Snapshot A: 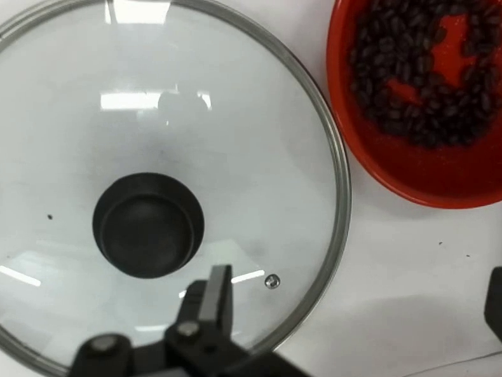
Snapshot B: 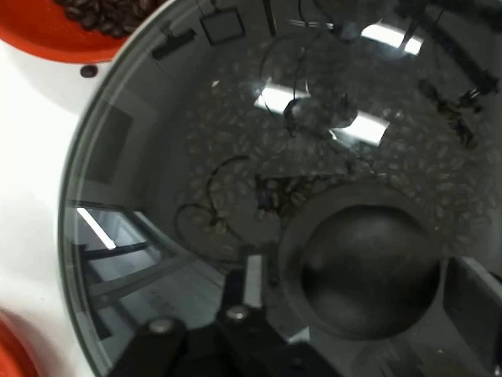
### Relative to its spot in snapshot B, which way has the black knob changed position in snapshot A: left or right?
Left.

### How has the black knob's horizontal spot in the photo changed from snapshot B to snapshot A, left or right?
Left.

